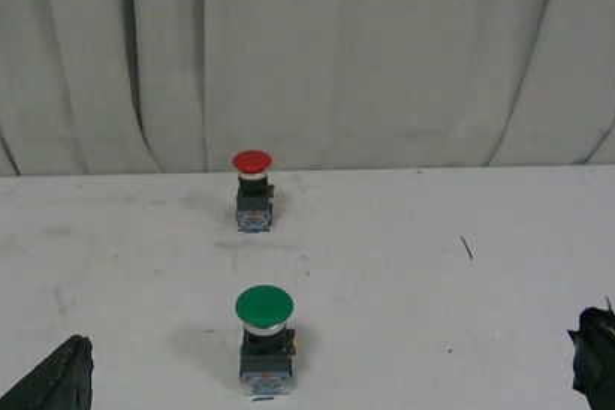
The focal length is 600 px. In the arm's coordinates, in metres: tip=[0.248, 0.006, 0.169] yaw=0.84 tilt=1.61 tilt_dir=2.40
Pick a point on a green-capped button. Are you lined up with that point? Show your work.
Green-capped button: pixel (267, 340)
Spot straight below the gripper: below the picture
Error right in the picture ≈ -0.010 m
Error up in the picture ≈ 0.227 m
Picture right, in the arm's axes = (cos(yaw), sin(yaw)) = (cos(0.84), sin(0.84)) = (0.667, 0.745)
Picture up, in the arm's axes = (-sin(yaw), cos(yaw)) = (-0.745, 0.667)
Move = error right · picture right + error up · picture up = -0.010 · (0.667, 0.745) + 0.227 · (-0.745, 0.667) = (-0.176, 0.144) m
Goal = tip + move = (0.248, 0.006) + (-0.176, 0.144) = (0.072, 0.150) m
Distance to move = √((-0.176)² + 0.144²) = 0.227 m
Lined up (within 0.02 m)? 0.227 ≥ 0.02, so no
